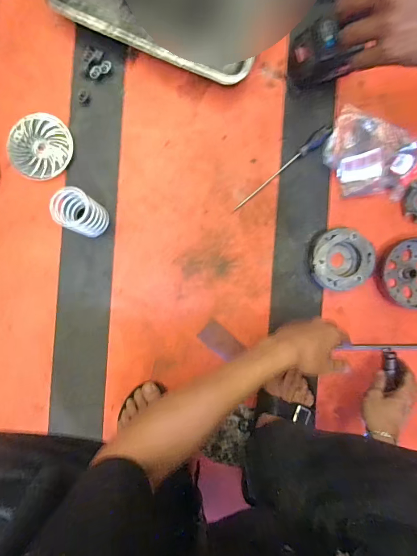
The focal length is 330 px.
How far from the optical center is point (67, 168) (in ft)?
2.003

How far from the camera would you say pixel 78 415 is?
0.598 m

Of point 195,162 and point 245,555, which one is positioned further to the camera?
point 195,162

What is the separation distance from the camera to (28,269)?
24.33 inches

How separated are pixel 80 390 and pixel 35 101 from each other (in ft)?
1.784

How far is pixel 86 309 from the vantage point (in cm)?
61.6

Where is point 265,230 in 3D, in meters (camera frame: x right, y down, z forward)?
(0.110, -0.093, 0.631)

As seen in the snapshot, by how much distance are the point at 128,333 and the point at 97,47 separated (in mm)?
538

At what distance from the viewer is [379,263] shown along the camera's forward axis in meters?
0.610

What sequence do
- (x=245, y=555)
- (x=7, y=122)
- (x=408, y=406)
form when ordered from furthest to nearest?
(x=7, y=122)
(x=408, y=406)
(x=245, y=555)

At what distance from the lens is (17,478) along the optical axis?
0.271 metres

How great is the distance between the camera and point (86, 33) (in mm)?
608

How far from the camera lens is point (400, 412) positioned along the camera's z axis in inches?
20.53

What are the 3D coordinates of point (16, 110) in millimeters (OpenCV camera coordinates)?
(-356, -310, 602)

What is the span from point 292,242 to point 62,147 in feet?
1.534

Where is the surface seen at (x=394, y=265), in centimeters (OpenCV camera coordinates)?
(36.2, -2.5, 63.6)

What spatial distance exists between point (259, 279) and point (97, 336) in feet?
1.084

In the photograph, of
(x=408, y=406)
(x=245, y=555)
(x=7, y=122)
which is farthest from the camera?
(x=7, y=122)

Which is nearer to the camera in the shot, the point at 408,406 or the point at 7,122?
the point at 408,406

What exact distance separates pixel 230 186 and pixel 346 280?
0.929ft

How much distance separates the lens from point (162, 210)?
623 mm

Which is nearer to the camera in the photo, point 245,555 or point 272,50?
point 245,555

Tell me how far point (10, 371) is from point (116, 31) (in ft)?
2.145
